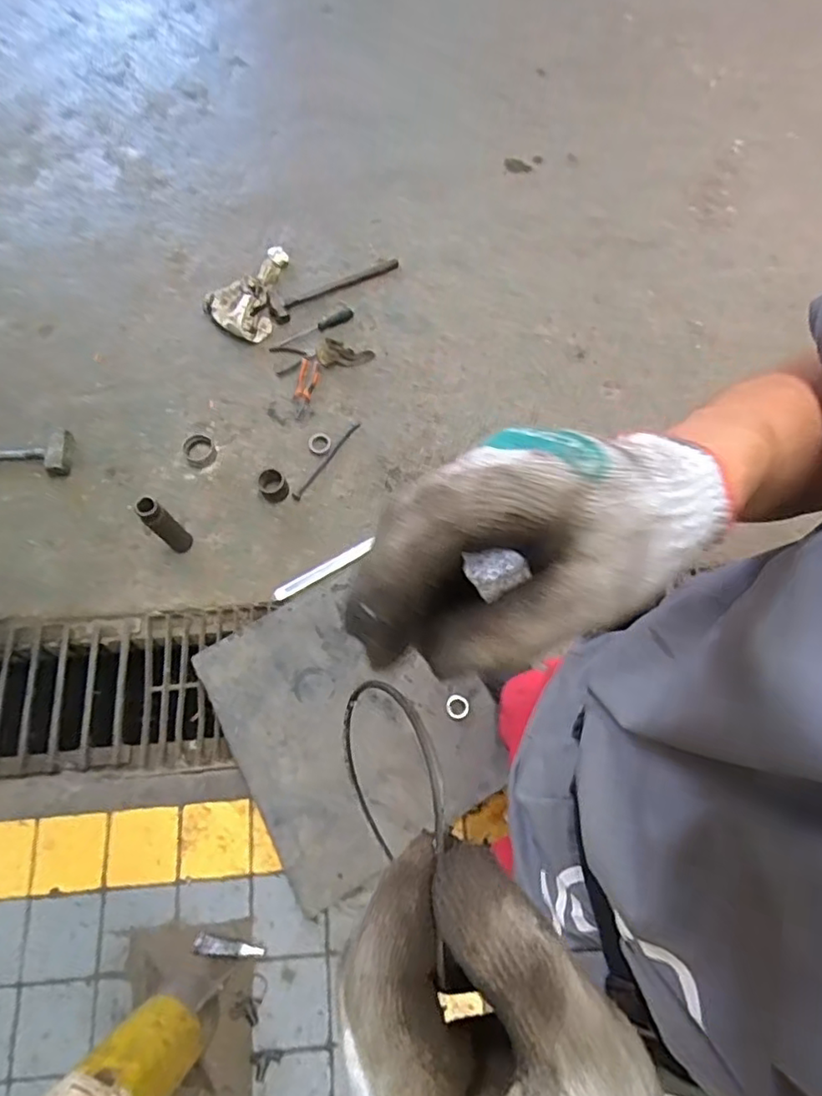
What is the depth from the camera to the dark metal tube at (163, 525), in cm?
140.9
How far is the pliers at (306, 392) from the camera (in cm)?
168.6
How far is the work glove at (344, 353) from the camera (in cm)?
173.6
